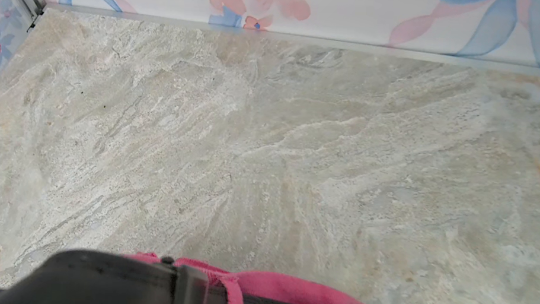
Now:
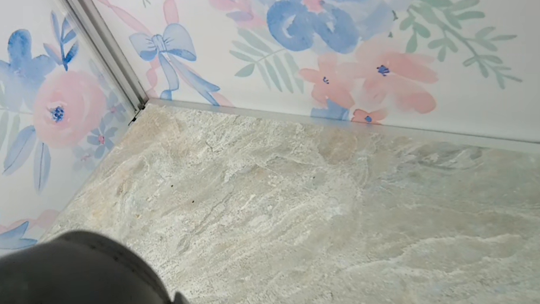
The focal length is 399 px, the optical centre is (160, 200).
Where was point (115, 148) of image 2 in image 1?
[16, 56]
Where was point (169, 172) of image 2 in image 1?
[77, 79]
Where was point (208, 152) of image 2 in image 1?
[116, 58]
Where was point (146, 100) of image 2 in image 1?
[43, 4]
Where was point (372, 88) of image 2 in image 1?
out of view
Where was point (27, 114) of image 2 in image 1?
out of view
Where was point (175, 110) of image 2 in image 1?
[77, 16]
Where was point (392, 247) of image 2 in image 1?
[276, 134]
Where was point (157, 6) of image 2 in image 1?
out of view
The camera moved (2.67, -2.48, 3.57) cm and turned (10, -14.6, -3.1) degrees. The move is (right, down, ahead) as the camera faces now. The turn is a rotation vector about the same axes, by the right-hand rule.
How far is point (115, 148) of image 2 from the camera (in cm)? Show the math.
Match in image 1: (16, 56)
Lens distortion: small, but non-square pixels can throw off triangulation
Depth by eye ≈ 68.4 cm
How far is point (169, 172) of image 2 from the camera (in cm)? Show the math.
Match in image 1: (77, 79)
Lens distortion: small, but non-square pixels can throw off triangulation
Depth by eye ≈ 57.8 cm
